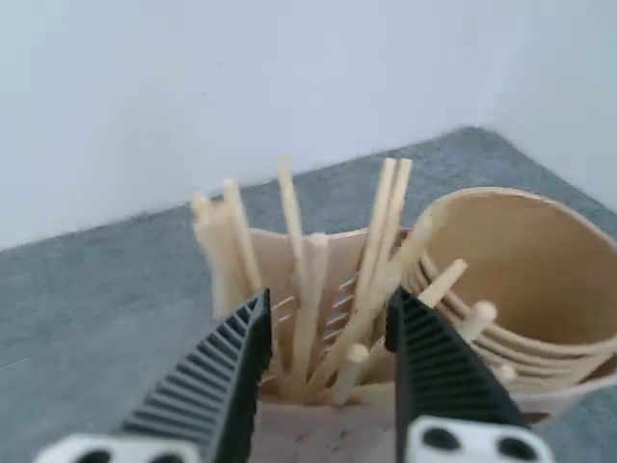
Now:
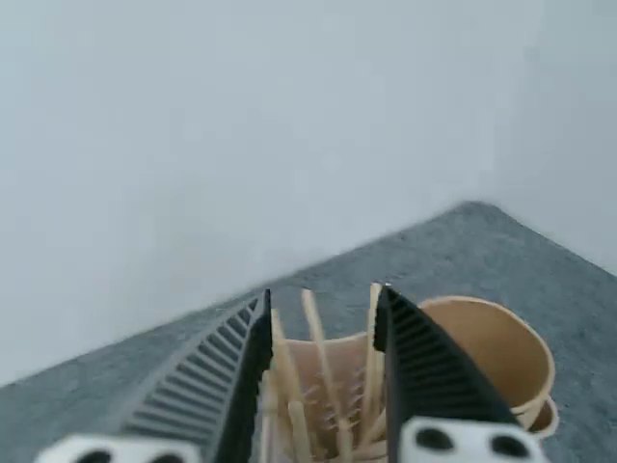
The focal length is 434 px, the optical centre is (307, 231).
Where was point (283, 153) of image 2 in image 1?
[267, 25]
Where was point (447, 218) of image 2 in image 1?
[444, 141]
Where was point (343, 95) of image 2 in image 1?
out of view
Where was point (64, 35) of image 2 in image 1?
out of view
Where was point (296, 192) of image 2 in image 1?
[279, 82]
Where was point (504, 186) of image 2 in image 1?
[510, 110]
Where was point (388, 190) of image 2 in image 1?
[384, 98]
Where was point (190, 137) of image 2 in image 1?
out of view
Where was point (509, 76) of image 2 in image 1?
out of view
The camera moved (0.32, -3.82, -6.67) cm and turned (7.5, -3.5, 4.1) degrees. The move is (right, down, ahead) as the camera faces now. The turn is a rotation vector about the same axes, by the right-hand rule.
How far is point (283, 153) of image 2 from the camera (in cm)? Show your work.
Match in image 1: (267, 25)
Lens distortion: small
With the camera's turn undone = (267, 25) rotated by (-7.5, 3.5, -4.1) degrees = (283, 94)
Parallax in y = 94 - 153 = -59 px
Pixels from centre = 94 - 231 = -137 px
Depth = (focal length * move down - pixels from centre * move ahead) / parallax = (434 * (-3.82) - (-137) * (-6.67)) / (-59) = (-1657.88 - 913.79) / (-59) = -2571.67 / (-59) = 43.6 cm
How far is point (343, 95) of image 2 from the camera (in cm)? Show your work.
Match in image 1: out of view, so can't triangulate
Estimated depth ~ 44.7 cm
